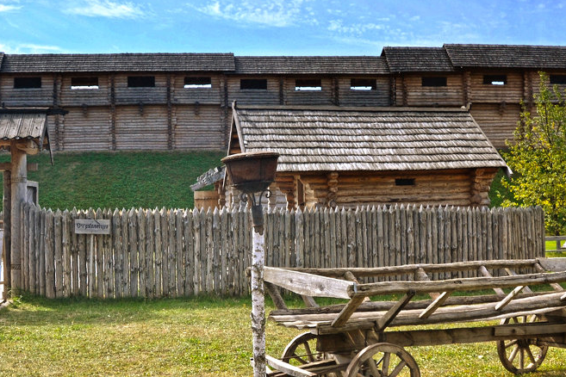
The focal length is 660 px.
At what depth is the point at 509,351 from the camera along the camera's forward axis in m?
7.53

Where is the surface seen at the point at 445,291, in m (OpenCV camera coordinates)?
(1.31, 0.83, 5.20)

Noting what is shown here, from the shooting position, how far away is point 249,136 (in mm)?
16830

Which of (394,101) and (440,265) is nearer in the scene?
(440,265)

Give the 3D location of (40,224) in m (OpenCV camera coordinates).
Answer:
(-4.57, 0.68, 12.61)

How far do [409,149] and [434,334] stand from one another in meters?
12.1

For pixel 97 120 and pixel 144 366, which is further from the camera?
pixel 97 120

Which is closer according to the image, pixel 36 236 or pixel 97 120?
pixel 36 236

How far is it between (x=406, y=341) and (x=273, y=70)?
30.7 meters

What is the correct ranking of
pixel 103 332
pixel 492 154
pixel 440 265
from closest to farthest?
pixel 440 265 → pixel 103 332 → pixel 492 154

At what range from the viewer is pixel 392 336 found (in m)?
5.53

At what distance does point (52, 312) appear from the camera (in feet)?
37.7

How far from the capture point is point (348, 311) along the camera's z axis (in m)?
4.90

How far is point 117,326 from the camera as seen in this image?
1009 centimetres

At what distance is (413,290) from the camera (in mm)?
5078

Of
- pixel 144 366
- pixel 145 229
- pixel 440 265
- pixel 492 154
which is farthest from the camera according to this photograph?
pixel 492 154

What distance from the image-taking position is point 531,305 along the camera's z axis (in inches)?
243

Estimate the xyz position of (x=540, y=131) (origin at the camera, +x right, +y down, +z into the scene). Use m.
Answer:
(10.21, -2.27, 25.64)

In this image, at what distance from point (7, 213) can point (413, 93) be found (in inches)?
1026

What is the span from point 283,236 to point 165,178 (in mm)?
19381

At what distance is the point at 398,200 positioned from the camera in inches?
700

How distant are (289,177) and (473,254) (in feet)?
17.9

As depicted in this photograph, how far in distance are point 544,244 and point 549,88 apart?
2308 centimetres
